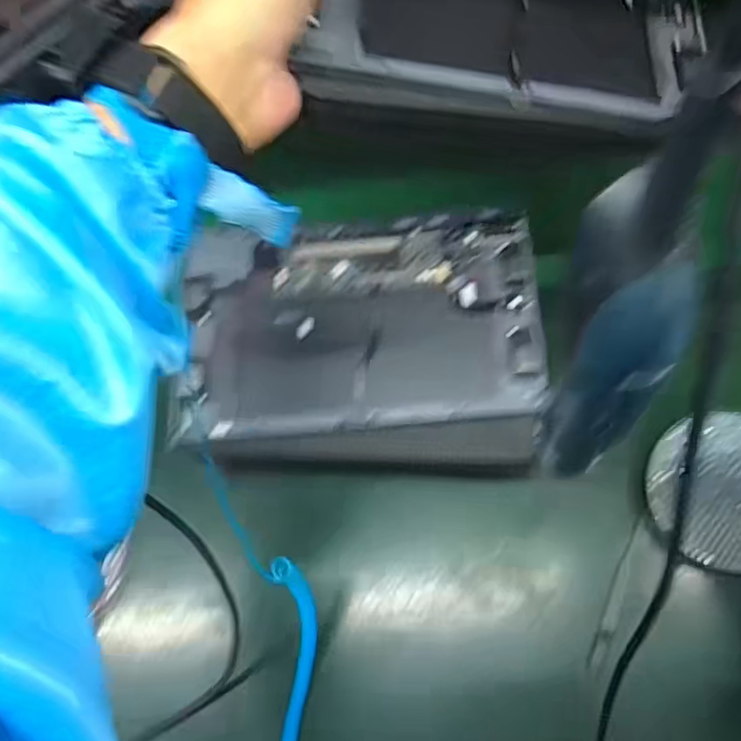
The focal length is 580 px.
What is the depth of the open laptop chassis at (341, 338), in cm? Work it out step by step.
Edge pixels: (191, 336), (545, 336)
Actual size ~ 25.3 cm
Size in pixels = 545 - 191 = 354 px
Depth = focal length * actual size / size in pixels = 580 * 25.3 / 354 = 41.5 cm
